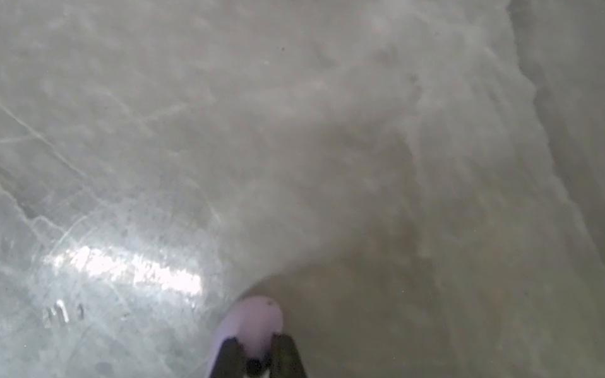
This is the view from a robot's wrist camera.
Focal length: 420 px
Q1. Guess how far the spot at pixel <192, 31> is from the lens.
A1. About 4.0 in.

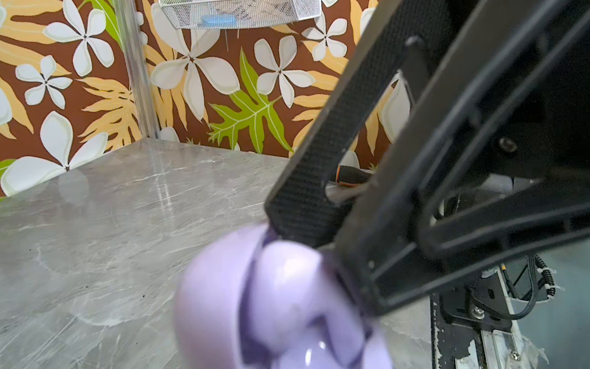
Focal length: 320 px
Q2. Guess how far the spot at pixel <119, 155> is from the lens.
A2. About 30.2 in.

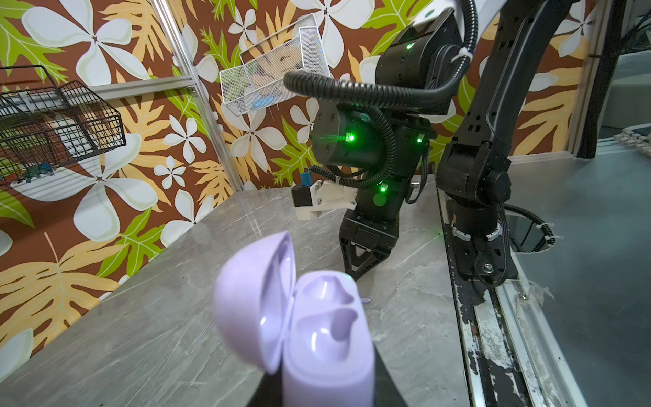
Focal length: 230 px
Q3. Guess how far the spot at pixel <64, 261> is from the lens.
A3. About 19.4 in.

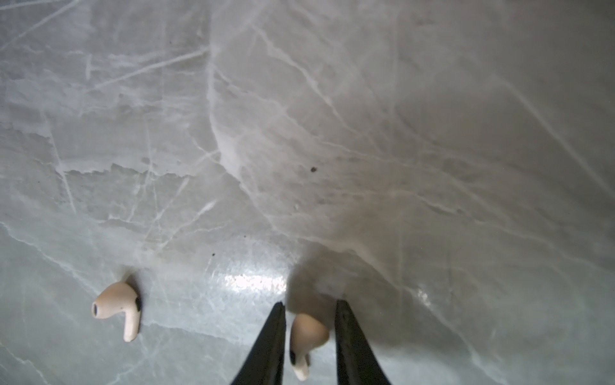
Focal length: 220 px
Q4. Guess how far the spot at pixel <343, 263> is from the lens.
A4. About 3.7 in.

